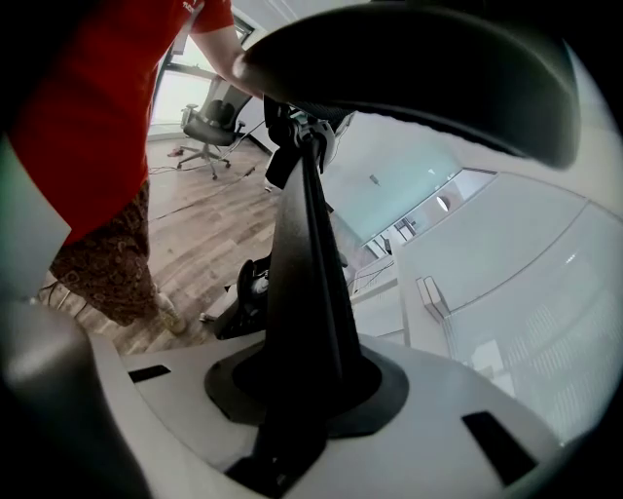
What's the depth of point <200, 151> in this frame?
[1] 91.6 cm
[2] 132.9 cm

[2]

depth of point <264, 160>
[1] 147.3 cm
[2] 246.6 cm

[2]

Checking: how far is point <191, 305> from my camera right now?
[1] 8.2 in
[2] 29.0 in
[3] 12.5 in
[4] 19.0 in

[2]

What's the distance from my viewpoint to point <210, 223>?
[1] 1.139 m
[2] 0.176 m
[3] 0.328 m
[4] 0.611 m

[1]

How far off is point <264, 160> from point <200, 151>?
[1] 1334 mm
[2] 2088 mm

[1]

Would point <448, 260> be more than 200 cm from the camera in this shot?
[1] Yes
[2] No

[2]

